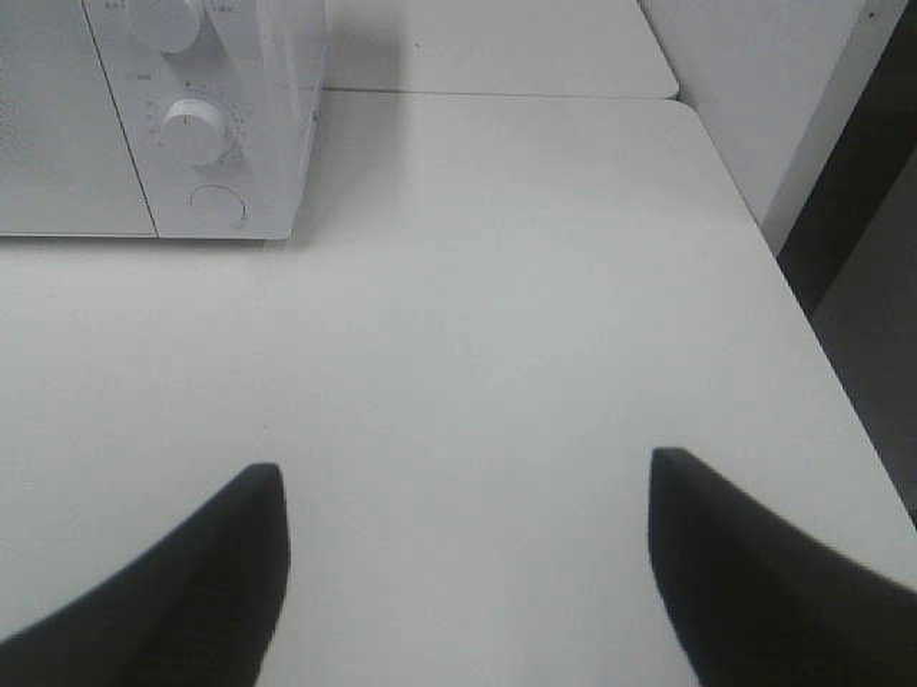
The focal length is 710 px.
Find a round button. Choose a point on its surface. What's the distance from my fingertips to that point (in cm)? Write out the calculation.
Where the fingertips would meet: at (459, 503), depth ≈ 12.0 cm
Round button: at (218, 206), depth ≈ 48.9 cm
Ahead = object depth - fingertip depth = 48.9 - 12.0 = 36.9 cm
Right of the fingertips ≈ -16.3 cm
Down from the fingertips ≈ -10.7 cm
Distance = √(ahead² + right² + down²) = √(36.9² + (-16.3)² + (-10.7)²) = 41.7 cm
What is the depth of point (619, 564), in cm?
37.3
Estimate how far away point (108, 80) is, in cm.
42.1
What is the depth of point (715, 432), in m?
0.433
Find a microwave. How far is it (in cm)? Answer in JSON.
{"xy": [158, 118], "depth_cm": 43.7}
